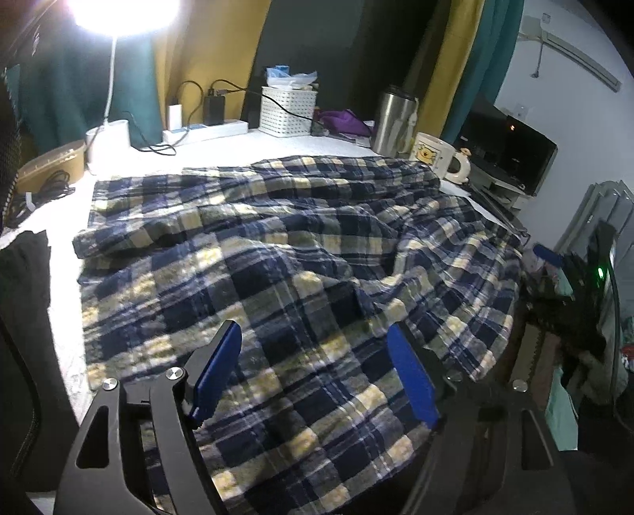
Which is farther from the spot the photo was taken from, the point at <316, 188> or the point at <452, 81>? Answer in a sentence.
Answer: Comparing the point at <452, 81> and the point at <316, 188>, the more distant object is the point at <452, 81>.
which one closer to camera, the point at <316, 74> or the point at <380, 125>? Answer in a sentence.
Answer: Between the point at <316, 74> and the point at <380, 125>, the lens is nearest to the point at <316, 74>.
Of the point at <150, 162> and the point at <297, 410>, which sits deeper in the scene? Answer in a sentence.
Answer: As for the point at <150, 162> and the point at <297, 410>, the farther away is the point at <150, 162>.
